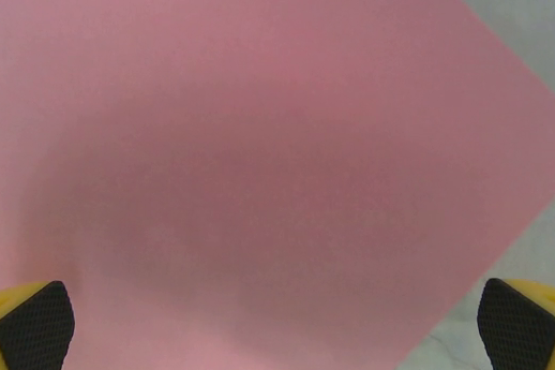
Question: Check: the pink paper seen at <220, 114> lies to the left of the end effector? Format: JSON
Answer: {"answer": true}

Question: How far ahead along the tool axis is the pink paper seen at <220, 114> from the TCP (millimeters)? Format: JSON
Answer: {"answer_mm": 24}

